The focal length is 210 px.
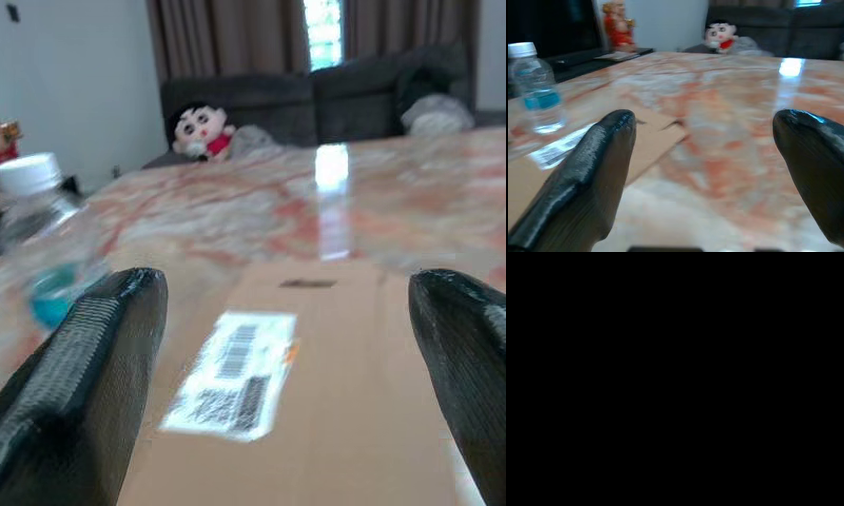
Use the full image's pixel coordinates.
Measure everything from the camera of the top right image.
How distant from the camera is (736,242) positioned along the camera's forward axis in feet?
0.570

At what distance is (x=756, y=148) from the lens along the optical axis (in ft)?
0.930

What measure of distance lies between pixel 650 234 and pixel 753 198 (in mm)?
105

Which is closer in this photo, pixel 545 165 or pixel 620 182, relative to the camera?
pixel 620 182

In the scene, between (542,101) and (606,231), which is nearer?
(606,231)

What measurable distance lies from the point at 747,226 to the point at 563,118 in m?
0.319

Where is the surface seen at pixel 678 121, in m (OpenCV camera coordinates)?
(0.005, -0.001, 0.356)

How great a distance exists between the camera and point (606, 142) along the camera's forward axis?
0.067 metres

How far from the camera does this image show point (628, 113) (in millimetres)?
92

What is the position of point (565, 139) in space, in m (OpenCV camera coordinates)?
(-0.153, 0.024, 0.295)

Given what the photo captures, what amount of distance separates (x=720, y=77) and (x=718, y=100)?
16.2 cm

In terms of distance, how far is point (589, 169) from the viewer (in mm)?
58

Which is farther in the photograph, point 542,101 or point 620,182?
point 542,101

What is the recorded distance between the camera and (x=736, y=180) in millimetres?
235

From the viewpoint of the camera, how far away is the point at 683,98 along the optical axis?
17.36 inches

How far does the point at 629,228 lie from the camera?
0.188 metres

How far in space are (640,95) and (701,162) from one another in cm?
25.6

